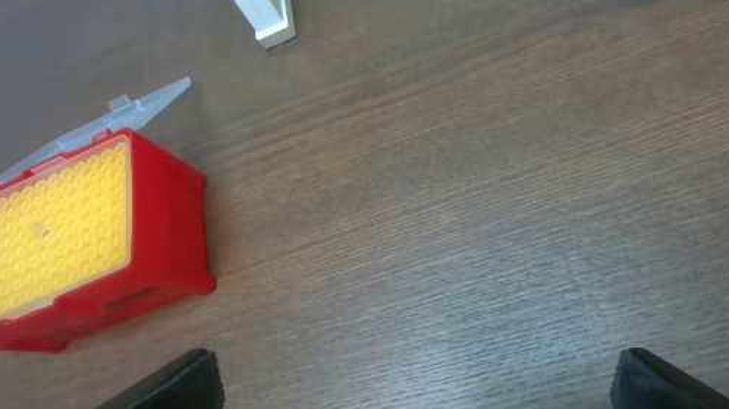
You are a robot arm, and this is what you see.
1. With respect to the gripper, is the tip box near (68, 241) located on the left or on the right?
Left
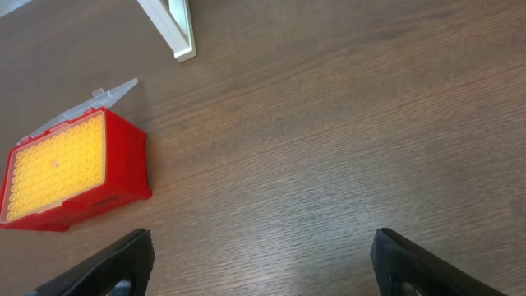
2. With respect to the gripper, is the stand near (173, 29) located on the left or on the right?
Left
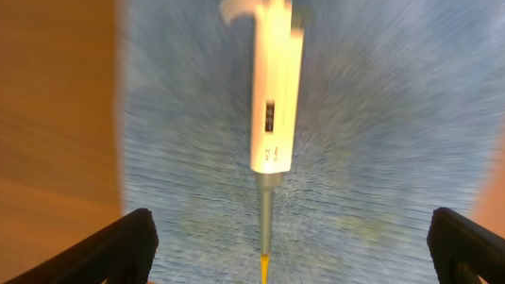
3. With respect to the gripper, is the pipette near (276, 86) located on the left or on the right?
Left
